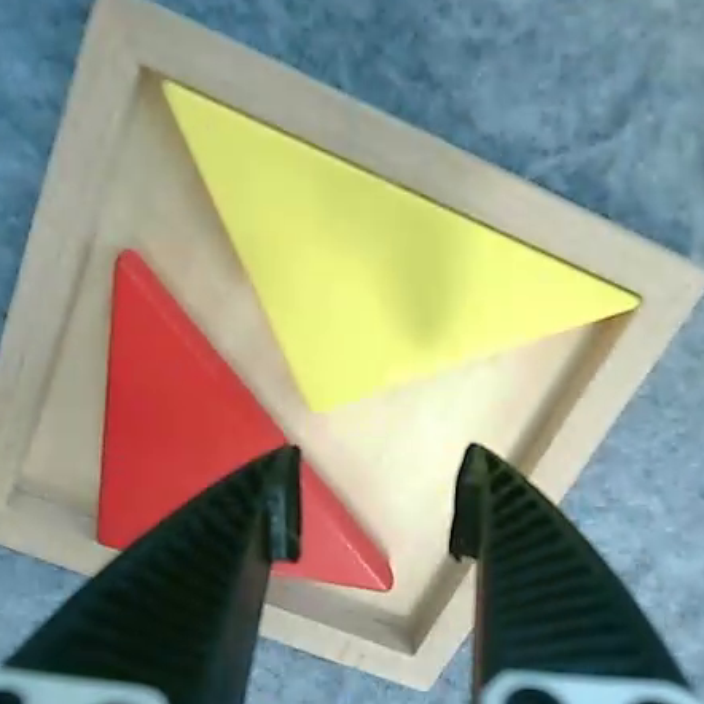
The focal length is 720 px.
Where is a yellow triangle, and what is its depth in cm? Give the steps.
Pixel: (368, 271)
Opposite edges: (307, 402), (404, 189)
Size in pixels = √((404 − 307)² + (402 − 189)²) = 234 px
Actual size ≈ 4.6 cm
Depth = focal length × actual size / size in pixels = 720 × 4.6 / 234 = 14.2 cm
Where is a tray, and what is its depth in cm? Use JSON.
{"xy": [58, 271], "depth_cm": 13.7}
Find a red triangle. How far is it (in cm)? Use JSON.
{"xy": [176, 413], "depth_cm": 14.7}
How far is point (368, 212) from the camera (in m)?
0.13
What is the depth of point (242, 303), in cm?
14.6
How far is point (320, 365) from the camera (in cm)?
14.1
